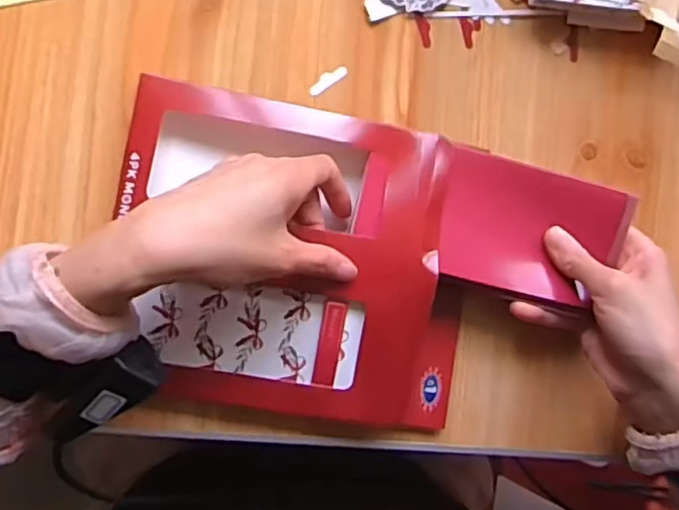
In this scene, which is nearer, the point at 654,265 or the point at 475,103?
the point at 654,265

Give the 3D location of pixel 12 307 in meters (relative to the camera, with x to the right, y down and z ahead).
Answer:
(-0.151, 0.024, 0.293)

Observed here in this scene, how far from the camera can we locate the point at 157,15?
16.28 inches

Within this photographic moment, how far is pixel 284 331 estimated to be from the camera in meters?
0.400

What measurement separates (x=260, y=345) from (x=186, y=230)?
0.115 meters

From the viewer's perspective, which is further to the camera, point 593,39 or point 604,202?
point 593,39

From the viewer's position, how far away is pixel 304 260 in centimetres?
36.2

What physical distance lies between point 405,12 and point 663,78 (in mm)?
204

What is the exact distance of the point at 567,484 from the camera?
0.811 meters

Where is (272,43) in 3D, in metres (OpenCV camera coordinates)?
(-0.045, -0.142, 0.426)

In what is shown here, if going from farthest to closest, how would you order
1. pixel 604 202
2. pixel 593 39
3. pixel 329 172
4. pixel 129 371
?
pixel 593 39 → pixel 604 202 → pixel 329 172 → pixel 129 371

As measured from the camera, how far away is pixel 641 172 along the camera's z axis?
468 mm

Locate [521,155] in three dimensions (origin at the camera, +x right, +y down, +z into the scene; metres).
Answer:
(0.130, -0.071, 0.453)

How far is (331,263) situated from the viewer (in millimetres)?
379

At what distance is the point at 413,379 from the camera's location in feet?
1.354

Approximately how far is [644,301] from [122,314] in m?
0.300

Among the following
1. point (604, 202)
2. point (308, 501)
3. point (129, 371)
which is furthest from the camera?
point (308, 501)

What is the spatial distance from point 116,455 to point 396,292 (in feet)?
1.149

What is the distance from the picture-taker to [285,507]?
0.507 metres

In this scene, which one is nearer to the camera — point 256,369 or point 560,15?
point 256,369

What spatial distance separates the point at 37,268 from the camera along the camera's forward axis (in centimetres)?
30.5

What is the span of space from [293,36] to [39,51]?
16.2 cm

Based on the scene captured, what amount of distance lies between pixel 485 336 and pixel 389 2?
0.791 feet
